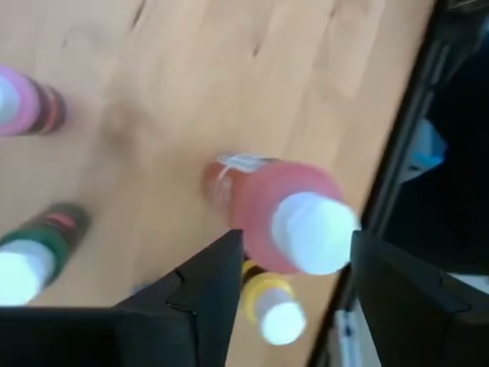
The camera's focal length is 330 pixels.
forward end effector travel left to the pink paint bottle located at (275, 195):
3.0 cm
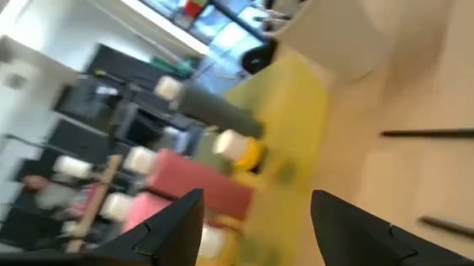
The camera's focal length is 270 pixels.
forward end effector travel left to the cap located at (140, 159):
18.7 cm
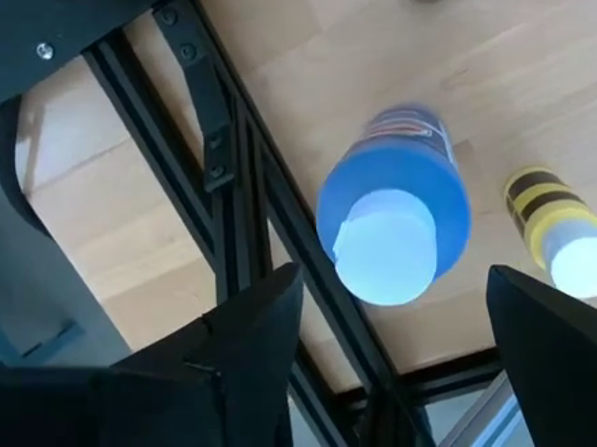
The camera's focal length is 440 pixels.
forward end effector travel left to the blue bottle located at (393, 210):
1.8 cm
